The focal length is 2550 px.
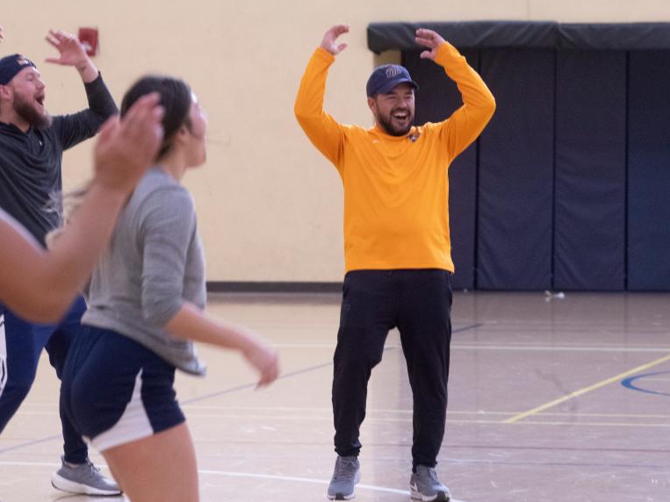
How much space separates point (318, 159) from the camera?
34.1m

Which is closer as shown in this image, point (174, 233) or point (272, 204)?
point (174, 233)

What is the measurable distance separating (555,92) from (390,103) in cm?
2459

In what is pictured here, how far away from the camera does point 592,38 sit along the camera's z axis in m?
32.6

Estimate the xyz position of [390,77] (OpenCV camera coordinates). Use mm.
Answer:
(246, -772, 11349)

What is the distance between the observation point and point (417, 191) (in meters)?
11.3

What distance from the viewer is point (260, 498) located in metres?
11.3

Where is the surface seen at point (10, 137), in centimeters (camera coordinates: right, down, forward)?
(-142, -50, 1114)

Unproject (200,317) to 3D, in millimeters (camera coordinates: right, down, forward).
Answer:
(-311, 154, 5903)

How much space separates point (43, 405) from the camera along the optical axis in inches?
651

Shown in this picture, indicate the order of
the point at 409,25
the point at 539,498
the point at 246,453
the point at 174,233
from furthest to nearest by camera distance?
the point at 409,25 → the point at 246,453 → the point at 539,498 → the point at 174,233

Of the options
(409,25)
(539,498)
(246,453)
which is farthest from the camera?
(409,25)

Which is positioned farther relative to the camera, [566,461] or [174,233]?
[566,461]

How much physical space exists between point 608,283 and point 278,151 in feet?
17.4

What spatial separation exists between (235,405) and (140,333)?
10.3 meters

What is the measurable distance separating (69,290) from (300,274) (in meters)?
30.9

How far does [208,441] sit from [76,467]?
2459 mm

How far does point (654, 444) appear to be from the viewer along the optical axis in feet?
44.6

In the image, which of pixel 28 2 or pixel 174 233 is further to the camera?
pixel 28 2

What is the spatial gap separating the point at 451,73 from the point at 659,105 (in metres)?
24.3

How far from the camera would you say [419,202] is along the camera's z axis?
11255 mm

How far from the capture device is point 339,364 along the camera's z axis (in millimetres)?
11320

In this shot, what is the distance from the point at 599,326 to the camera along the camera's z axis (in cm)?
2654
